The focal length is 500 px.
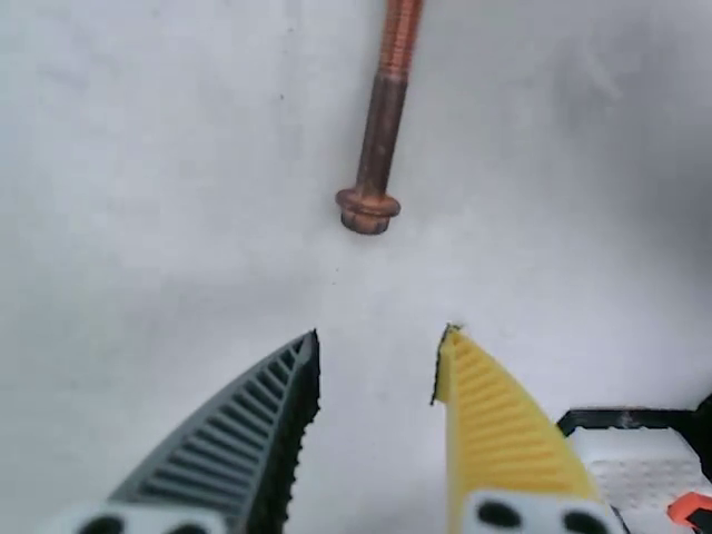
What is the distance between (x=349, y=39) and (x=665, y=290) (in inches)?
5.96

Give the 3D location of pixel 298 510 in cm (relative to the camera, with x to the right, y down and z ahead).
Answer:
(-2.8, 11.5, 24.0)

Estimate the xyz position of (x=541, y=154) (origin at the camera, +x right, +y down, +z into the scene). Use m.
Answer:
(0.060, -0.038, 0.165)

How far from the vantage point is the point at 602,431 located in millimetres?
222

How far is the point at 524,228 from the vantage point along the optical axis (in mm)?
178

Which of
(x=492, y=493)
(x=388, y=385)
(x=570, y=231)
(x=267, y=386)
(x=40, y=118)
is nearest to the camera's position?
(x=492, y=493)

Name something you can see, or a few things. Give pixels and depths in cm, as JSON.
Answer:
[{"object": "copper bolt", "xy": [378, 127], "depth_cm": 14.7}, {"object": "table", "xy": [168, 167], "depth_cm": 15.8}]

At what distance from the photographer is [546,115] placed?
159mm

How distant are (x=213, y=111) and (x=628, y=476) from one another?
0.226 m

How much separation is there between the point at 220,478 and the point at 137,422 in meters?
0.145

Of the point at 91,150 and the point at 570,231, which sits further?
the point at 570,231

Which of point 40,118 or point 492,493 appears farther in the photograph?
point 40,118

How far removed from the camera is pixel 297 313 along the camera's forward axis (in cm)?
18.8

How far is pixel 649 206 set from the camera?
0.582 ft

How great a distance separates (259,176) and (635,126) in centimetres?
12.3

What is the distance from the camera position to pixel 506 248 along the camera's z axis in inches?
7.14

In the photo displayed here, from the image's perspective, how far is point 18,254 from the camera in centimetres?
16.8

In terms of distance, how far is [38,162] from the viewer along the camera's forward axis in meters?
0.154
